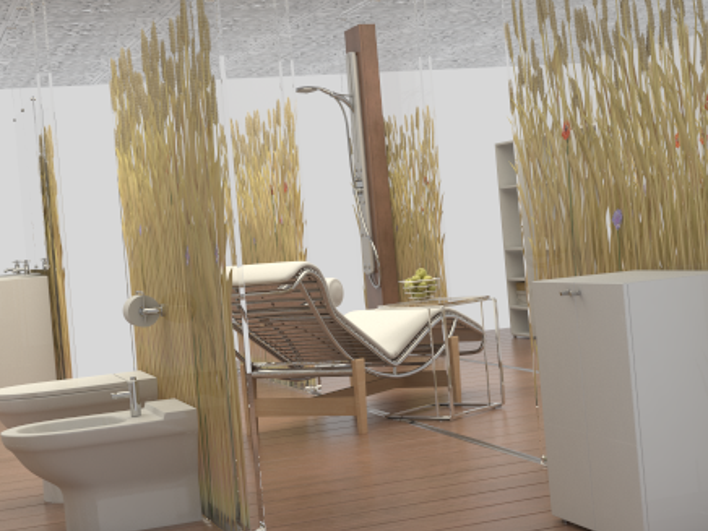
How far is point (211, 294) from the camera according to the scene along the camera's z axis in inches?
177

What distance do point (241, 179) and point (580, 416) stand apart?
566 cm

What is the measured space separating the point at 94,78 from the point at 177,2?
11.6m

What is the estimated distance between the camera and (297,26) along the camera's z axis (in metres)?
13.1

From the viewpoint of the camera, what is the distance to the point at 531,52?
504 centimetres

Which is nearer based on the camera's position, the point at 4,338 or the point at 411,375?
the point at 411,375

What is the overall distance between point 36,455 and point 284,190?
389cm

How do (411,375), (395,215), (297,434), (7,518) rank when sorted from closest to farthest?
(7,518)
(297,434)
(411,375)
(395,215)

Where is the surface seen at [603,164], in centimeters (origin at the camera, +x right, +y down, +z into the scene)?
(81, -33, 460)

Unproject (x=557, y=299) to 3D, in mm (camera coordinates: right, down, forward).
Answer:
(594, 100, 4172)

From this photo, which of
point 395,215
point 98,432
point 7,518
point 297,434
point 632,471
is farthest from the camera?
point 395,215

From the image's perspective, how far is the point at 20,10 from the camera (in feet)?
31.3

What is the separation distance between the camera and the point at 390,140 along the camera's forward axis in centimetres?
1040

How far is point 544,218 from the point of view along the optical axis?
5.07 m

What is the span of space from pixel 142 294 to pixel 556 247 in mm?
1733

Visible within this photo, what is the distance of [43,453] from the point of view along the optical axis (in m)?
4.75

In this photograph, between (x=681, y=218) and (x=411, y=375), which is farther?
(x=411, y=375)

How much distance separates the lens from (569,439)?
4189mm

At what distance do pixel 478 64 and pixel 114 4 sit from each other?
12.1 metres

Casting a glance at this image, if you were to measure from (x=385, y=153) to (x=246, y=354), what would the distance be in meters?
6.17

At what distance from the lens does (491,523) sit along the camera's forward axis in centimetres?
441

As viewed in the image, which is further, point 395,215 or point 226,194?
point 395,215

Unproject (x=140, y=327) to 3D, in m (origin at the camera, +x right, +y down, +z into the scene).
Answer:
(-0.85, 0.25, 5.89)
